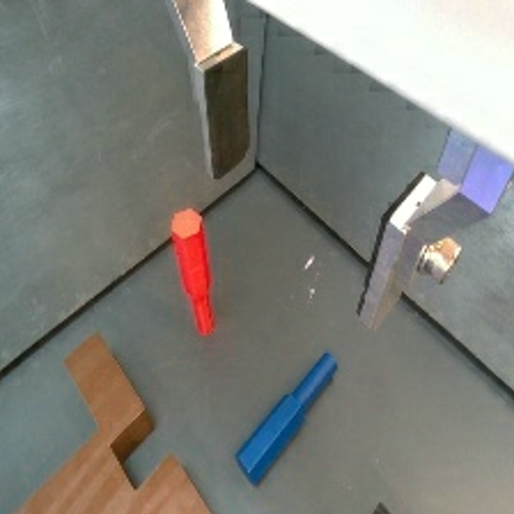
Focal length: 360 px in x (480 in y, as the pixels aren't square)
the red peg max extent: 3.9 inches
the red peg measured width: 0.9 inches
